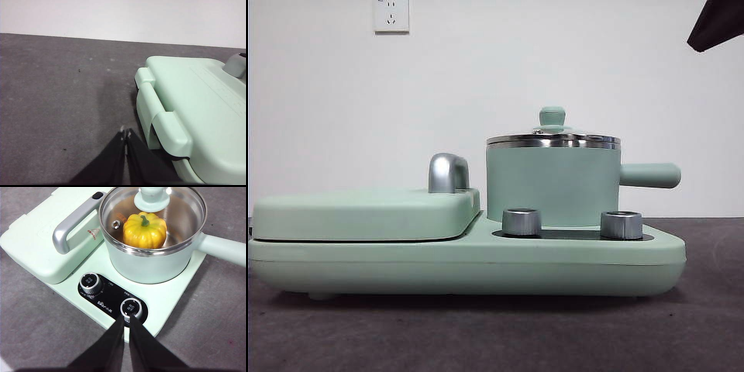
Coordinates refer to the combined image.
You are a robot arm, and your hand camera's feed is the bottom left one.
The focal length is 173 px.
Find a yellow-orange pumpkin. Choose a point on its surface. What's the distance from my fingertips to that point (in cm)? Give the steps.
Where the fingertips would meet: at (127, 320), depth ≈ 12.3 cm
Yellow-orange pumpkin: at (145, 230), depth ≈ 29.1 cm
Forward = object depth − fingertip depth = 29.1 − 12.3 = 16.8 cm
Right of the fingertips ≈ 3.1 cm
Down from the fingertips ≈ -11.0 cm
Distance = √(forward² + right² + down²) = √(16.8² + 3.1² + (-11.0)²) = 20.3 cm
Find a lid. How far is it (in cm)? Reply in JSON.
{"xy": [151, 198], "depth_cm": 23.4}
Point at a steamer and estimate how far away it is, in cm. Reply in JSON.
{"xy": [153, 265], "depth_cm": 25.0}
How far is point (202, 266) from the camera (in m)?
0.373
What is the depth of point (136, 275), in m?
0.284
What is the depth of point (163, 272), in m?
0.271
